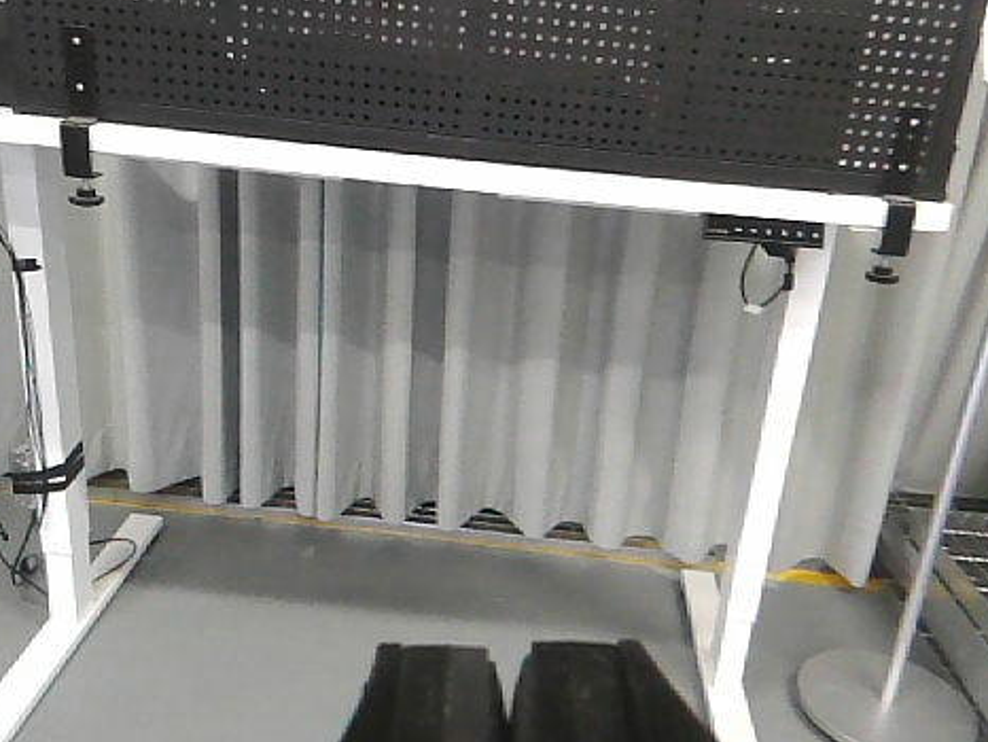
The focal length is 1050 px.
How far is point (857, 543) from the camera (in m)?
2.007
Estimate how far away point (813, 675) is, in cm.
171.6
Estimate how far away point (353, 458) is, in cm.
204.3
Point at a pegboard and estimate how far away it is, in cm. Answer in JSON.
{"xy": [798, 77], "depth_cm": 109.3}
